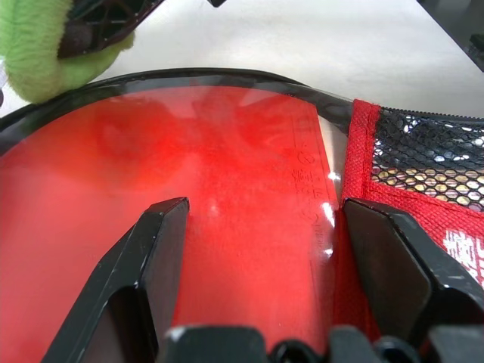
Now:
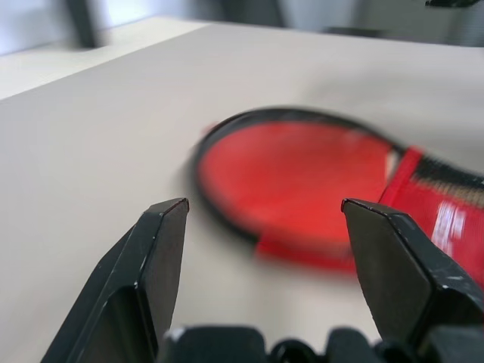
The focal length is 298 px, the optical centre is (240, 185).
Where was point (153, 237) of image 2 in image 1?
on the gripper
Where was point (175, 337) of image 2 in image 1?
on the gripper
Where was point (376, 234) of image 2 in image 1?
on the gripper
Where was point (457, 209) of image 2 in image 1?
[471, 230]
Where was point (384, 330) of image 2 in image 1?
on the gripper
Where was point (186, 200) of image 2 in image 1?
on the gripper
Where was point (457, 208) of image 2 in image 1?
[470, 226]
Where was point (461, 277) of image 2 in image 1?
on the gripper
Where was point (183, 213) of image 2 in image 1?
on the gripper
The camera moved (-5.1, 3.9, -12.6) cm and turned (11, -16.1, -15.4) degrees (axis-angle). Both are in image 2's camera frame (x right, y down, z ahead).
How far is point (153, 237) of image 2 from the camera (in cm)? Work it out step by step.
In image 1: it moves with the camera, so can't triangulate
Depth ≈ 6.9 cm
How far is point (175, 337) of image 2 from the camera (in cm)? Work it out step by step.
In image 1: it moves with the camera, so can't triangulate
Depth ≈ 5.2 cm
